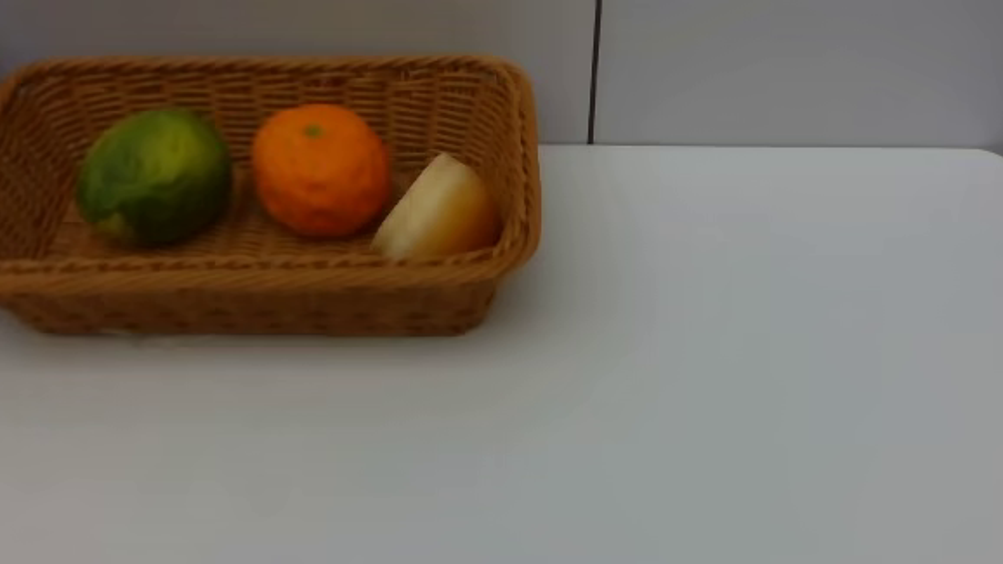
In standard image pixel coordinates, would the check x(the orange at [318, 160]) < x(the green fruit at [157, 172]) pass?
Answer: no
If the image were mirrored left to right before planning, on which side, right or left, would the green fruit at [157, 172] appear?
Answer: right
